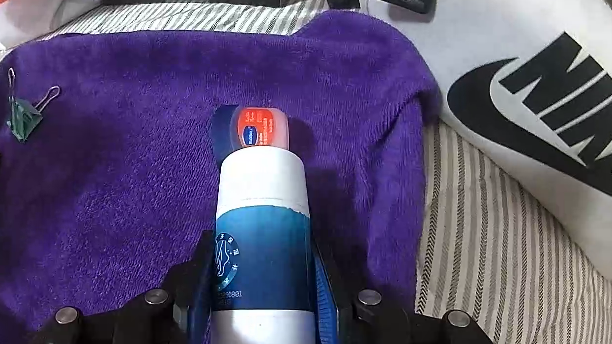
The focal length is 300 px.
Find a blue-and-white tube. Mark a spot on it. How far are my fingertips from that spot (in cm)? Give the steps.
Where the fingertips would meet: pixel (266, 245), depth ≈ 12.9 cm
Blue-and-white tube: pixel (263, 266), depth ≈ 8.8 cm
Forward = object depth - fingertip depth = 8.8 - 12.9 = -4.1 cm
Right of the fingertips ≈ -0.1 cm
Down from the fingertips ≈ -0.5 cm
Straight-line distance = √(forward² + right² + down²) = √((-4.1)² + (-0.1)² + (-0.5)²) = 4.1 cm
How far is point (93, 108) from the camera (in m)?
0.18
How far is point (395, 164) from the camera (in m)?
0.12
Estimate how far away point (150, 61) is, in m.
0.18
